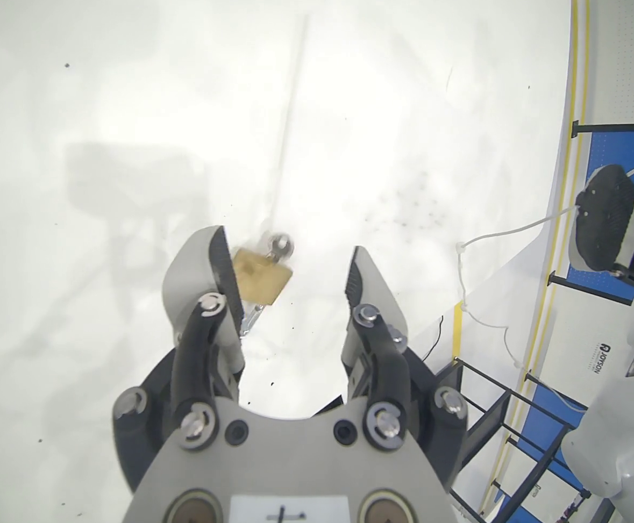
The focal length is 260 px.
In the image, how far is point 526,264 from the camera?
2530mm

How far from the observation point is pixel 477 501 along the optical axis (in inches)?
155.78

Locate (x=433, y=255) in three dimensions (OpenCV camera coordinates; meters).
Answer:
(0.143, -0.007, 0.325)

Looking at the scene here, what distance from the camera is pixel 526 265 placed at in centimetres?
253.7

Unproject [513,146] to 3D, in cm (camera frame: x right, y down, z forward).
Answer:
(26.7, -15.6, 34.9)

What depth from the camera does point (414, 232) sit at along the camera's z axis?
0.287m

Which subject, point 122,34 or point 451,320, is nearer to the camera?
point 122,34

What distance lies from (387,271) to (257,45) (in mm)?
229

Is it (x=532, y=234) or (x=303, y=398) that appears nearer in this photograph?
(x=303, y=398)

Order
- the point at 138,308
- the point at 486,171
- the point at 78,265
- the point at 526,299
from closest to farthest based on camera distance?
1. the point at 78,265
2. the point at 138,308
3. the point at 486,171
4. the point at 526,299

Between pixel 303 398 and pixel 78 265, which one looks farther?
pixel 303 398

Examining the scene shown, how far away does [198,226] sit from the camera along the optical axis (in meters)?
0.162

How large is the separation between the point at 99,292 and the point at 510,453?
654.5 centimetres

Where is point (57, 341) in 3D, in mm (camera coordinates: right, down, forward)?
(-156, 49, 137)

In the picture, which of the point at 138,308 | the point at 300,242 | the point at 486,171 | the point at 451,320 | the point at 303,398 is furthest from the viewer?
the point at 451,320

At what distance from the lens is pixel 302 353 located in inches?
10.14

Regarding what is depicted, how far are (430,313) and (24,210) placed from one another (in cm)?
41.9

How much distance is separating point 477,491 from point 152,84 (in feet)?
19.118

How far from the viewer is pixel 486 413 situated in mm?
1785

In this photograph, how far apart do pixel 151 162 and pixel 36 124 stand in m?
0.053

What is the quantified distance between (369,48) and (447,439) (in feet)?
0.774

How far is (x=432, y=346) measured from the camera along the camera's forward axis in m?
2.001

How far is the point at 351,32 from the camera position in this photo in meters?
0.173
